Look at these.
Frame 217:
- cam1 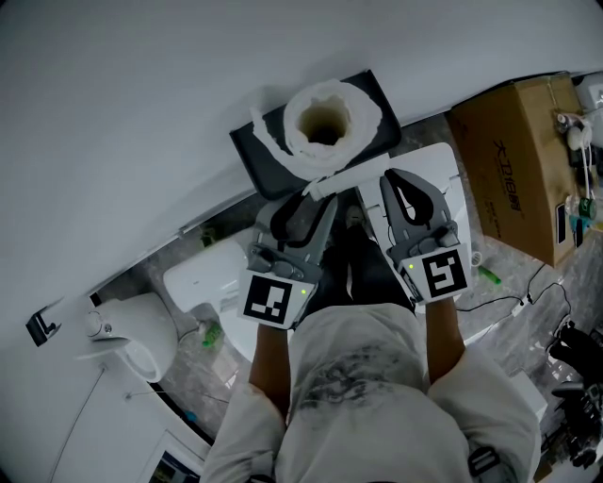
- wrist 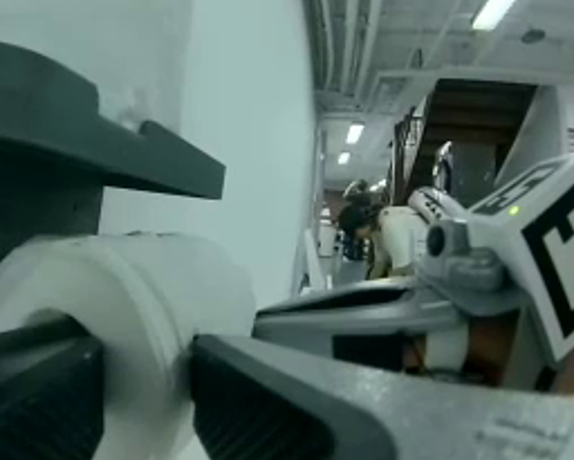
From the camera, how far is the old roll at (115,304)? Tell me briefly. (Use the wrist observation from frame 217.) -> Somewhere near 9.6 cm.
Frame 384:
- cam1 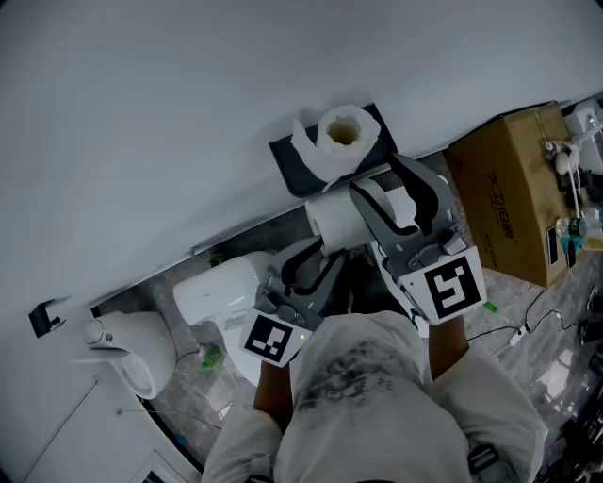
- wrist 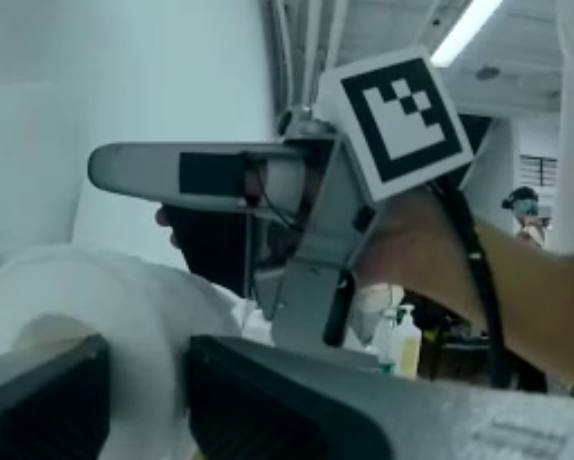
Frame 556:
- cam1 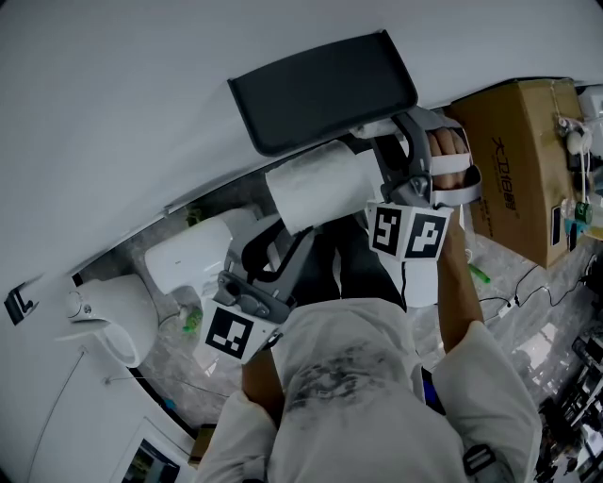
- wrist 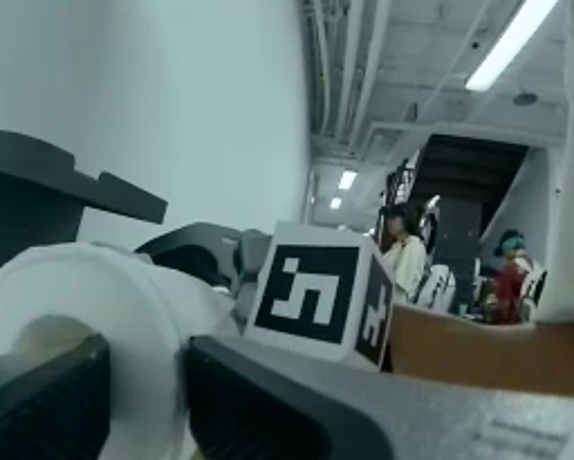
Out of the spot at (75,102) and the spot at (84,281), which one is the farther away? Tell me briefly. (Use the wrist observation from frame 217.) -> The spot at (84,281) is further away.
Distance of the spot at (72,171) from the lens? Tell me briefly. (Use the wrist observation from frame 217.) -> Approximately 18.0 cm.
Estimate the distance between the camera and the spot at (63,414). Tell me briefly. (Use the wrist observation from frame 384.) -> I'd say 6.9 cm.
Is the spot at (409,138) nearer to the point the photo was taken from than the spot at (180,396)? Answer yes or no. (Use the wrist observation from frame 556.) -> No.
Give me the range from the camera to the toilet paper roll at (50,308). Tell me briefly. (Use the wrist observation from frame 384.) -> Roughly 8.7 cm from the viewpoint.
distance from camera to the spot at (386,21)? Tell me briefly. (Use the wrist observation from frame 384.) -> Around 255.4 cm.
